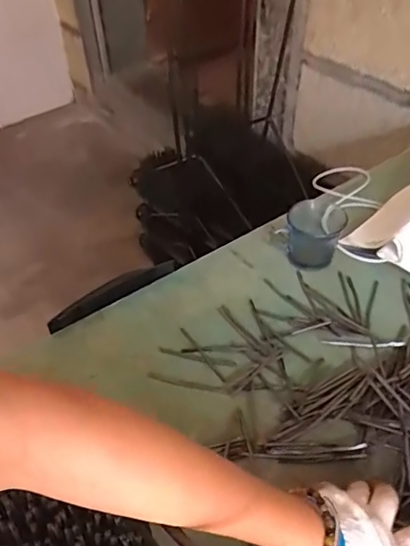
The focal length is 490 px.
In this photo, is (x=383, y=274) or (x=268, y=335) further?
(x=383, y=274)

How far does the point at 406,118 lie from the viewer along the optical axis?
1185 millimetres

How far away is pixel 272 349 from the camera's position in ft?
1.949

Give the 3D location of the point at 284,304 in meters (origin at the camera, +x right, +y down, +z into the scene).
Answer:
(0.105, 0.049, 0.665)

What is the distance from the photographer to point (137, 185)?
60.10 inches

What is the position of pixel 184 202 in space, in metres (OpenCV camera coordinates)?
(-0.059, -0.165, 1.359)

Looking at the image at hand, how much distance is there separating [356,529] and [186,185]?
1.062 m

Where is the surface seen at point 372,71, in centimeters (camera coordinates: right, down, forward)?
(36.6, -42.1, 124.5)

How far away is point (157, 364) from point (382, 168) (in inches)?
21.36

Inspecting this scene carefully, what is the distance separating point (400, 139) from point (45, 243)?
1142mm

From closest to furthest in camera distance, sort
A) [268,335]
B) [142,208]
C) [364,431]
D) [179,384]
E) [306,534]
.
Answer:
[306,534]
[364,431]
[179,384]
[268,335]
[142,208]

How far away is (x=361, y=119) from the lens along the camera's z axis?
1.296m

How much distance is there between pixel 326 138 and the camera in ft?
4.531

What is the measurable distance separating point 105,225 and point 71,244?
0.152 metres

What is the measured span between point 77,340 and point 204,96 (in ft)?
5.201

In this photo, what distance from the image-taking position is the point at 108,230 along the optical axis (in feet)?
5.917

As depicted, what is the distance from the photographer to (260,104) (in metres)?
1.498

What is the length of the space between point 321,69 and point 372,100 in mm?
154

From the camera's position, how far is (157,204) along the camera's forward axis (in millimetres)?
1447

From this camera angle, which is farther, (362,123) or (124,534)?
(362,123)

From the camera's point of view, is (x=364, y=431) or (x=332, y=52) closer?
(x=364, y=431)

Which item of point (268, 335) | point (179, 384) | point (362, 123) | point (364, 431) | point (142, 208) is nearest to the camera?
point (364, 431)

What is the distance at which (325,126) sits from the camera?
4.517ft
